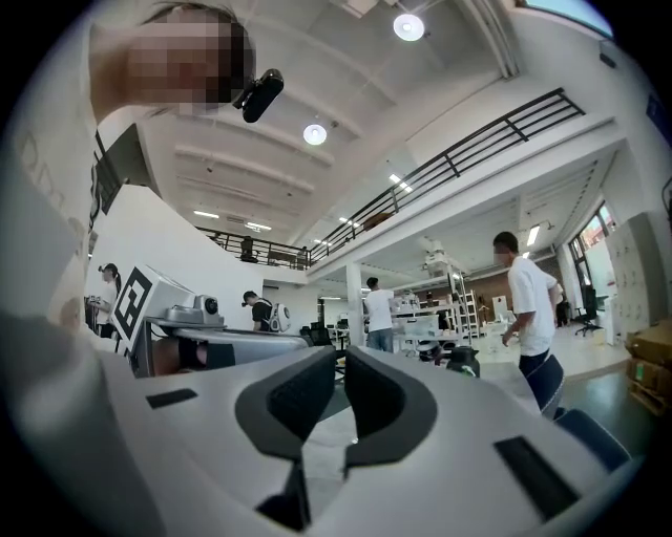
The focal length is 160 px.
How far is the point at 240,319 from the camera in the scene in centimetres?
286.0

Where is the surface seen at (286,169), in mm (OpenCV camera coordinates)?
(-1845, -3424, 4697)

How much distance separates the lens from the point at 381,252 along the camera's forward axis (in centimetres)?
337.8

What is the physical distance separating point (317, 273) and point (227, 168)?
4769mm

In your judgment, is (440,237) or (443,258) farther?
(440,237)

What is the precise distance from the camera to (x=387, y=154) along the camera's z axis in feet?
11.18

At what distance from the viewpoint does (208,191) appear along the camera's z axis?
15.138ft

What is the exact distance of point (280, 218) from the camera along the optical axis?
6.26 m

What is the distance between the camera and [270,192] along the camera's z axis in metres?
5.39

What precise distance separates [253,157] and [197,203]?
3266 millimetres

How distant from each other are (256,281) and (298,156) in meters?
4.06

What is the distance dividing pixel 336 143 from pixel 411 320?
514.4 centimetres

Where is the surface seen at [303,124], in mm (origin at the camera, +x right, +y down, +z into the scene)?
(-999, -3994, 3367)

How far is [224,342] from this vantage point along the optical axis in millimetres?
94

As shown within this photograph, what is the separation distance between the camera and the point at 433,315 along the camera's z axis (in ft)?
7.81

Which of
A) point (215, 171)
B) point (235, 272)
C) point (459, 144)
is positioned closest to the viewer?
point (459, 144)

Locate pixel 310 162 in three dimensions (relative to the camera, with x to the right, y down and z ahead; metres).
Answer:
(-0.993, -3.556, 4.571)

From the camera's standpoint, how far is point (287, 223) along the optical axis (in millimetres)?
6425

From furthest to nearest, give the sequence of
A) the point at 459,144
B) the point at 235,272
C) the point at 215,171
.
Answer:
the point at 215,171, the point at 235,272, the point at 459,144

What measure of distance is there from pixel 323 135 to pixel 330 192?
1.87m

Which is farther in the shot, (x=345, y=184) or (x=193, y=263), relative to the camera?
(x=345, y=184)

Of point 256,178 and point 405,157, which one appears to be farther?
point 256,178

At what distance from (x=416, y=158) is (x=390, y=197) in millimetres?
1060
